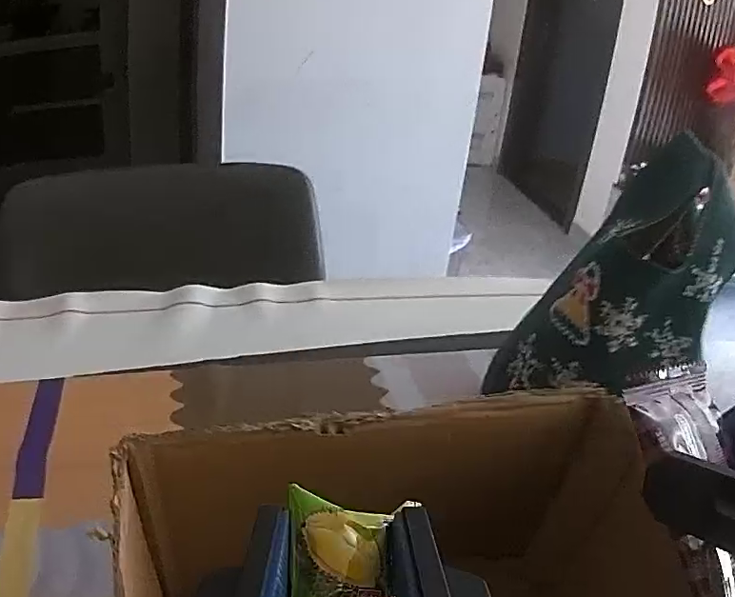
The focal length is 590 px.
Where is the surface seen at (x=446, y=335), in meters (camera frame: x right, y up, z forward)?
(0.079, -0.037, 0.585)

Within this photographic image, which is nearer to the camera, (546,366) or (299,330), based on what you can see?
(546,366)

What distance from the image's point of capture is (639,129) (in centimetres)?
231.0

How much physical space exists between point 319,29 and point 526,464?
1.14 meters

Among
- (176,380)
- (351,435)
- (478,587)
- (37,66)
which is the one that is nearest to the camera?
(478,587)

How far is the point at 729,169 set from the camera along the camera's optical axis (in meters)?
2.34

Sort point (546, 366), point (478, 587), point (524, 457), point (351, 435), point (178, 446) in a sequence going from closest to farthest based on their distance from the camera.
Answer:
point (478, 587) < point (178, 446) < point (351, 435) < point (524, 457) < point (546, 366)

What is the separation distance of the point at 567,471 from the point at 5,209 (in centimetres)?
59.9

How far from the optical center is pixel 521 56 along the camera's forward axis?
327.5cm

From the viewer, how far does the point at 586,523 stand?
0.937 feet

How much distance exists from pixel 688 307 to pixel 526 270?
2.15 m

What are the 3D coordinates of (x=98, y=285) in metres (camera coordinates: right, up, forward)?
(-0.292, 0.021, 0.592)

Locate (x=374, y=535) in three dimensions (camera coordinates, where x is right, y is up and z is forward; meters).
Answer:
(0.002, -0.049, 0.114)

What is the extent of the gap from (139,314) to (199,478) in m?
0.37

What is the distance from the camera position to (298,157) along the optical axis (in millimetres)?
1338

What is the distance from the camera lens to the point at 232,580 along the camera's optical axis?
8.9 cm

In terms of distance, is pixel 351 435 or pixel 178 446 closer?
pixel 178 446

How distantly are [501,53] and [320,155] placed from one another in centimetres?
256.8

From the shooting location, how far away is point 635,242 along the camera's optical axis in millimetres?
365

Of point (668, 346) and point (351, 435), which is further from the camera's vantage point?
point (668, 346)

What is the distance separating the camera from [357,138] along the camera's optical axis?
134.9 centimetres

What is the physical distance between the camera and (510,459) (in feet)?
0.90

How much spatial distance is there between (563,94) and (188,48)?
2.56 m
